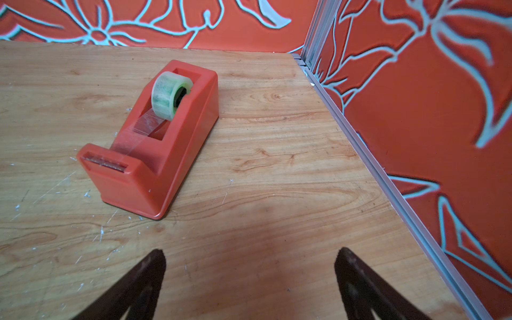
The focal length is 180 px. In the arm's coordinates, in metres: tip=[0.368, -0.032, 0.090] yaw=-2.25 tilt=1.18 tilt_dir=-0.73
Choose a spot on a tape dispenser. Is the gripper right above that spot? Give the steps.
Tape dispenser: at (150, 144)
Going straight down, the gripper lands at: (241, 281)
Gap right in the image ≈ -0.087 m
Gap up in the image ≈ 0.084 m
Image right, in the arm's axes = (cos(yaw), sin(yaw)) = (cos(-2.25), sin(-2.25)) = (-0.628, -0.778)
Image up, in the arm's axes = (-sin(yaw), cos(yaw)) = (0.778, -0.628)
Move = gap right × image right + gap up × image up = -0.087 × (-0.628, -0.778) + 0.084 × (0.778, -0.628) = (0.120, 0.015) m
Goal = tip + move = (0.368, -0.032) + (0.120, 0.015) = (0.488, -0.017) m
Distance to move = √(0.120² + 0.015²) = 0.121 m
Lined up (within 0.02 m)? 0.121 ≥ 0.02, so no
